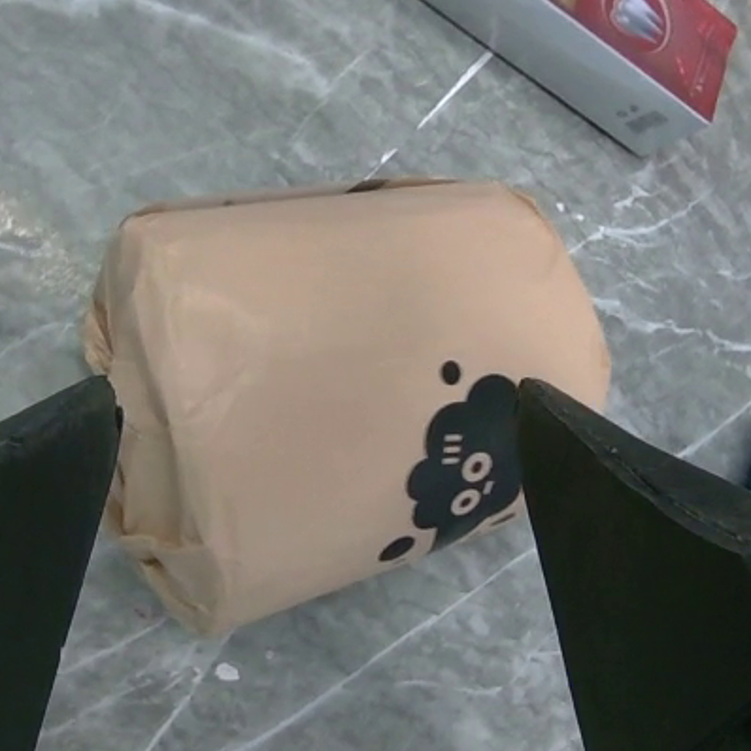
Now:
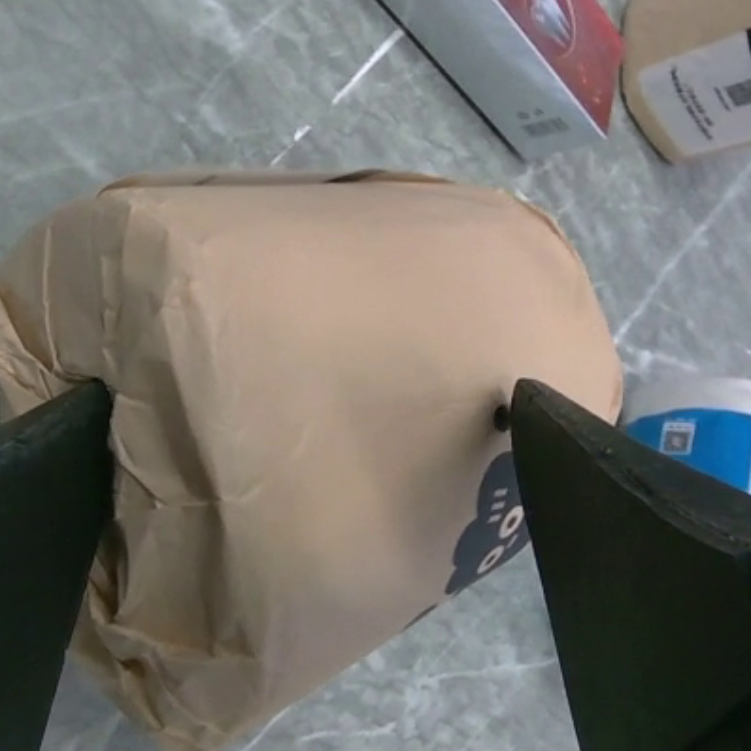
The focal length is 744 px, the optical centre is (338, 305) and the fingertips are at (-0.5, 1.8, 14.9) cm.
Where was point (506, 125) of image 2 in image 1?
[611, 125]
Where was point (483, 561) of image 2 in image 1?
[456, 501]
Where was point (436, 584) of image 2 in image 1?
[397, 513]
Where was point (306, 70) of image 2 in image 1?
[392, 102]
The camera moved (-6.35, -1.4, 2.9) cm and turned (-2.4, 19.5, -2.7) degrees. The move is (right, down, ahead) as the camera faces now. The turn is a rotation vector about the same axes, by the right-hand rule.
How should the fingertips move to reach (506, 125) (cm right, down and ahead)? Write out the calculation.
Match in image 1: (611, 125)
Lens distortion: small
With the camera's turn undone = (611, 125) rotated by (2.4, -19.5, 2.7) degrees = (356, 111)
Disparity in x = 356 - 506 = -150 px
Pixels from centre = 356 - 338 = 18 px
Depth = (focal length * move right - pixels from centre * move ahead) / disparity = (744 * (-6.35) - 18 * 2.9) / (-150) = (-4724.4 - 52.2) / (-150) = -4776.6 / (-150) = 31.8 cm
Right of the camera = (x - centre x) * depth / focal length = (506 - 338) * 31.8 / 744 = 7.2 cm
Down from the camera = (y - centre y) * depth / focal length = (125 - 305) * 31.8 / 744 = -7.7 cm
From the fingertips = (right, down, depth) - fingertips = (7.2, -7.7, 31.8) - (-0.5, 1.8, 14.9) = (7.7, -9.5, 16.9) cm
If I closed now, would that point be between the fingertips? no
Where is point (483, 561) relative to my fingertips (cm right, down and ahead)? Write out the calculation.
Match in image 1: (456, 501)
Lens distortion: small
With the camera's turn undone = (456, 501) rotated by (2.4, -19.5, 2.7) degrees = (192, 468)
Disparity in x = 192 - 483 = -291 px
Pixels from centre = 192 - 338 = -146 px
Depth = (focal length * move right - pixels from centre * move ahead) / disparity = (744 * (-6.35) - (-146) * 2.9) / (-291) = (-4724.4 - (-423.4)) / (-291) = -4301 / (-291) = 14.8 cm
Right of the camera = (x - centre x) * depth / focal length = (483 - 338) * 14.8 / 744 = 2.9 cm
Down from the camera = (y - centre y) * depth / focal length = (561 - 305) * 14.8 / 744 = 5.1 cm
From the fingertips = (right, down, depth) - fingertips = (2.9, 5.1, 14.8) - (-0.5, 1.8, 14.9) = (3.4, 3.3, -0.1) cm
If I closed now, would that point be between the fingertips? no
